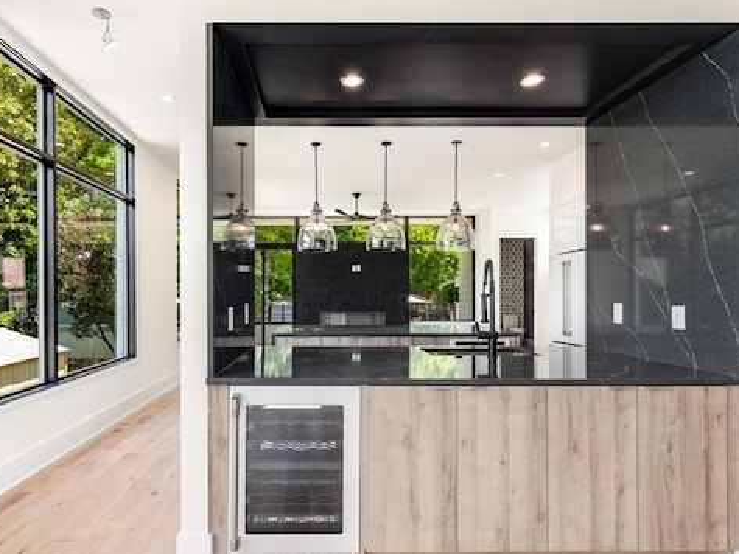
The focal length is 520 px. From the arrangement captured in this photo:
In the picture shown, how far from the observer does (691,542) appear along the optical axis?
7.58 ft

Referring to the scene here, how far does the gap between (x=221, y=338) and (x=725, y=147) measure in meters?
2.45

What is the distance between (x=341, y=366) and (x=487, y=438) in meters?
0.76

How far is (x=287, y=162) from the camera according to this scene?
5500mm

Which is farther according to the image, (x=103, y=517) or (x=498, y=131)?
(x=498, y=131)

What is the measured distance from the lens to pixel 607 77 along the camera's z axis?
2905mm

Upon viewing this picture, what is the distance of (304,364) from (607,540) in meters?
1.56

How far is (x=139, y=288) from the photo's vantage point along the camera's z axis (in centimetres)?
543

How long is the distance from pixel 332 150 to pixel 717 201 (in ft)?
11.0

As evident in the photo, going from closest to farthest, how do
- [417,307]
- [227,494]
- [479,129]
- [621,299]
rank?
[227,494] < [621,299] < [479,129] < [417,307]

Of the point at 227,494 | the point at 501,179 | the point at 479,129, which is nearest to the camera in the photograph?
the point at 227,494

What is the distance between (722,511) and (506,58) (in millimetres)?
2278

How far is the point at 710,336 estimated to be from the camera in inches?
100

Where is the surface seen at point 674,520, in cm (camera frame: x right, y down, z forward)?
(131, 105, 231)

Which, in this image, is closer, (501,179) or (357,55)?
(357,55)

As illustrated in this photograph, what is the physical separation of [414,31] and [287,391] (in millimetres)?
1691

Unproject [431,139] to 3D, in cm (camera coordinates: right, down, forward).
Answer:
(55, -125, 483)

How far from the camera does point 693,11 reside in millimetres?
2433

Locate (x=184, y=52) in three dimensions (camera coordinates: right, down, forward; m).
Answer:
(-0.81, -0.97, 2.23)

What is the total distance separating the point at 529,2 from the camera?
236 cm

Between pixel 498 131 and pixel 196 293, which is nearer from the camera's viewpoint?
pixel 196 293

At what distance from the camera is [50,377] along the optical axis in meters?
3.71

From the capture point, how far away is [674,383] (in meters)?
2.33
